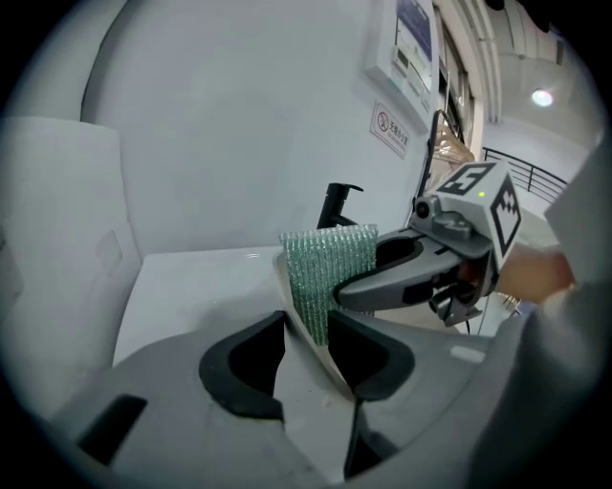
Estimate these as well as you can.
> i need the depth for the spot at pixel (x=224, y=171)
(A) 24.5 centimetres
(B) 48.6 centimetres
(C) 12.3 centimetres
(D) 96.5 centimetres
(A)
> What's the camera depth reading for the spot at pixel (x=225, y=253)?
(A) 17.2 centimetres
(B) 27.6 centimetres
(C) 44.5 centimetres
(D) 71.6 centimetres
(B)
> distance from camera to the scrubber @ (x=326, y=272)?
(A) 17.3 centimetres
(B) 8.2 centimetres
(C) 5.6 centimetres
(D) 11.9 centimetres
(D)
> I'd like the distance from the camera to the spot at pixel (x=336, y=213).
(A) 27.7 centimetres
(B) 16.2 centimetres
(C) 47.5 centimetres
(A)
